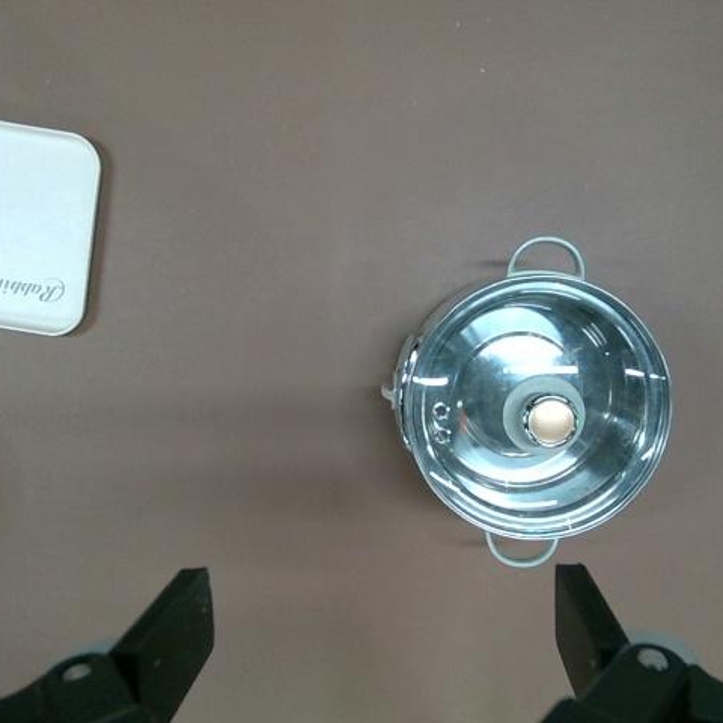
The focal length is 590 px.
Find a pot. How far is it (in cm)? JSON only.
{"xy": [527, 395], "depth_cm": 48.7}
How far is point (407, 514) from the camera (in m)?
0.665
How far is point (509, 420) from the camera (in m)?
0.496
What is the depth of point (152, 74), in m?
0.623
